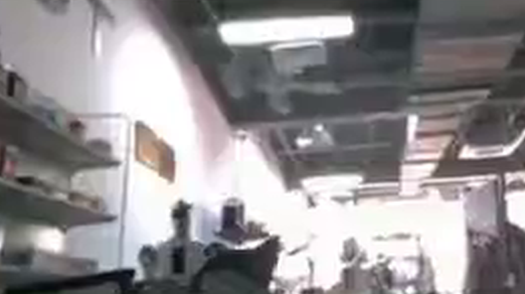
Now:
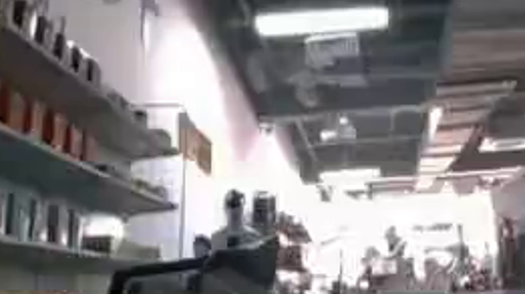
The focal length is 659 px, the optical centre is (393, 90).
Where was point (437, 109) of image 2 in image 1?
[414, 117]
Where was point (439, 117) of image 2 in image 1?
[416, 125]
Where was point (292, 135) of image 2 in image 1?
[272, 142]
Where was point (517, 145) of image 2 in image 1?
[498, 153]
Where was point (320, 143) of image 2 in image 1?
[299, 150]
